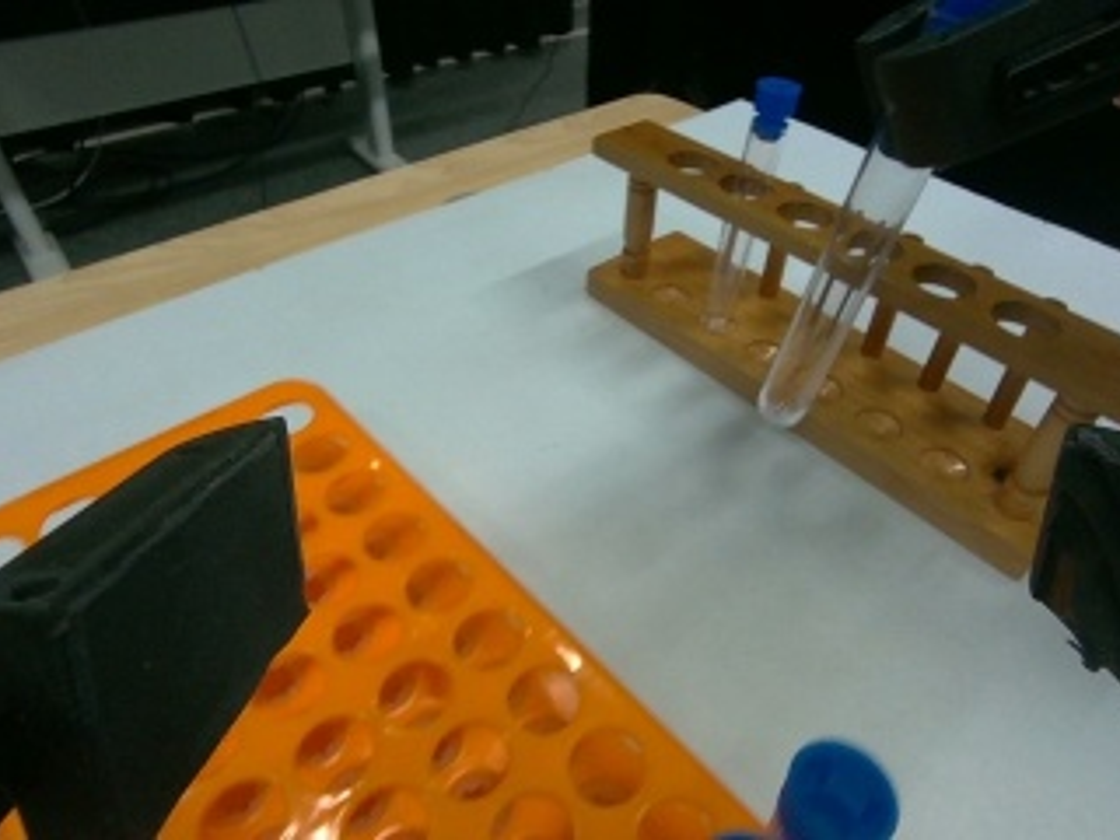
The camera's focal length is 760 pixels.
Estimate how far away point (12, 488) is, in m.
0.29
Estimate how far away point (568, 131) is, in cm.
60.3
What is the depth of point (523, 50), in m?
2.50
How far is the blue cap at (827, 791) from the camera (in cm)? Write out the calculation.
Actual size ≈ 1.7 cm
Edge pixels: (782, 791), (894, 791)
Size in pixels = 894 - 782 = 112 px
Distance = focal length × actual size / size in pixels = 760 × 1.7 / 112 = 11.5 cm
